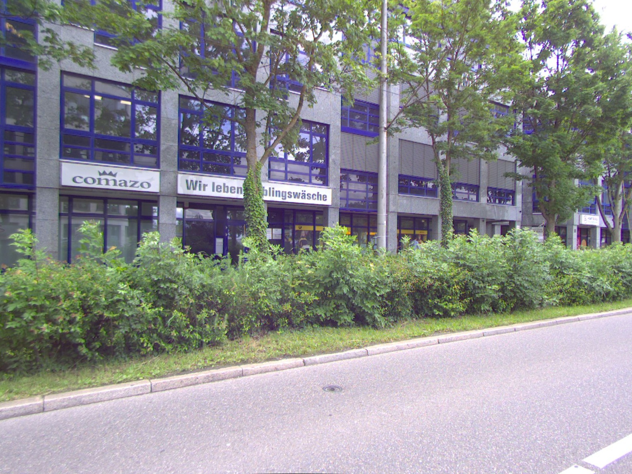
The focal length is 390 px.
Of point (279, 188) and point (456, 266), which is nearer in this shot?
point (456, 266)

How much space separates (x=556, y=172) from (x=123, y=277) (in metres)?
20.4

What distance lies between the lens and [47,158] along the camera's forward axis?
1206 centimetres

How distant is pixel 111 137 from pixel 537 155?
18135 mm

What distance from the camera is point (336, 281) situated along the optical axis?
633cm

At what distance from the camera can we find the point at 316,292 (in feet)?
21.2

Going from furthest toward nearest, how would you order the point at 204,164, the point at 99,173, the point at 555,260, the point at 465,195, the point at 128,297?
the point at 465,195
the point at 204,164
the point at 99,173
the point at 555,260
the point at 128,297

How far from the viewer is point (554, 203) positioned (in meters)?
19.9

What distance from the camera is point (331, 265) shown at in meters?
6.35

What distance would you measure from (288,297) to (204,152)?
419 inches

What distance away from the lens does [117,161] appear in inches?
524

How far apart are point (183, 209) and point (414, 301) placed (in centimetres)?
1240

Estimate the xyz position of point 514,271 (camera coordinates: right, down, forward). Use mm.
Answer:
(4450, 758, 8939)

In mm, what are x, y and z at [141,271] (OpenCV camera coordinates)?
(-2269, 430, 4966)

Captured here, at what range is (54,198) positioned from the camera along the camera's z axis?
1461 cm

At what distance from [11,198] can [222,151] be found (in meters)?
7.89

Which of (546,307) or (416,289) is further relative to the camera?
(546,307)

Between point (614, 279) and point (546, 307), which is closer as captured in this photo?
point (546, 307)

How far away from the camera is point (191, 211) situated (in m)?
17.3

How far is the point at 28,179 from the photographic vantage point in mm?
12301

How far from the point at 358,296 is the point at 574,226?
37.6 meters

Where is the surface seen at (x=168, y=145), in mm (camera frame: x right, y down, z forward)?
(-5461, -3235, 14167)

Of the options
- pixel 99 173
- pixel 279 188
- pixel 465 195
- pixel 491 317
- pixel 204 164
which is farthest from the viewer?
pixel 465 195
